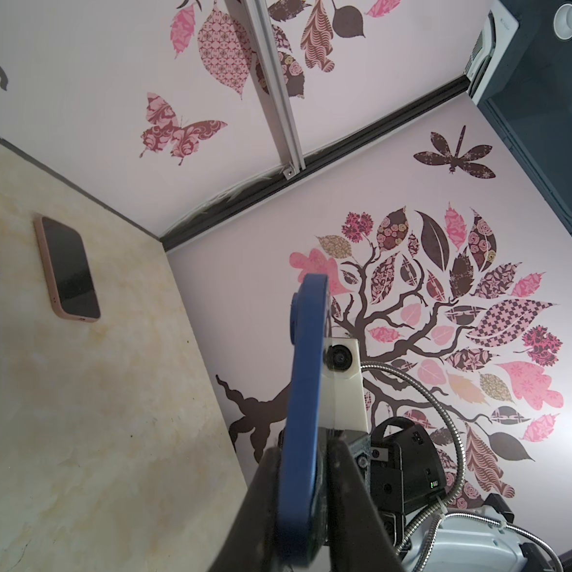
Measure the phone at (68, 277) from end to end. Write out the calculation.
Actual size ≈ 15.1 cm
Edge pixels: (54, 220), (79, 320)
Size in the image = √((79 − 54)² + (320 − 220)²) = 103 px
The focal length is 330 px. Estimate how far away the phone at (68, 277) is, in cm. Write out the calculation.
Distance from the camera = focal length × actual size ÷ size in the image = 330 × 15.1 ÷ 103 = 48.4 cm
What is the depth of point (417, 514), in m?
0.305
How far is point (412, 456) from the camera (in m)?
0.310
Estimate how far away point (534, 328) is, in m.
0.764
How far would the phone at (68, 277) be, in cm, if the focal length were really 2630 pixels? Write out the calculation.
Distance from the camera = focal length × actual size ÷ size in the image = 2630 × 15.1 ÷ 103 = 385.6 cm
